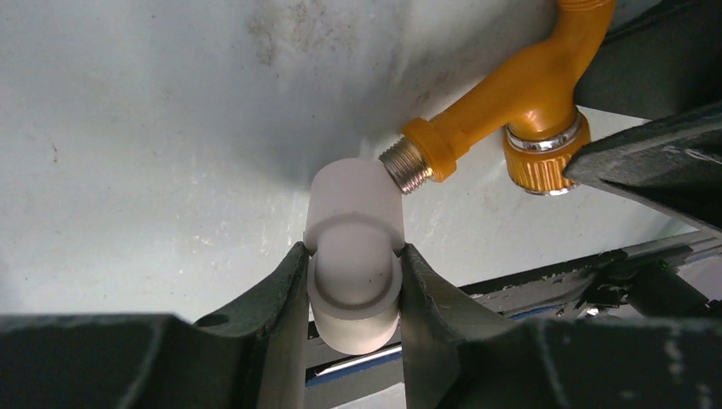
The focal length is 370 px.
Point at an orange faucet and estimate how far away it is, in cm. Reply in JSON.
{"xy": [519, 98], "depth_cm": 14.0}
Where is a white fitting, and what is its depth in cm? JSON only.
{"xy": [354, 221], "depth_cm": 12.3}
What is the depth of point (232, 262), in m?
0.17
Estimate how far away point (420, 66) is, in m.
0.14
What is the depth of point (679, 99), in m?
0.17
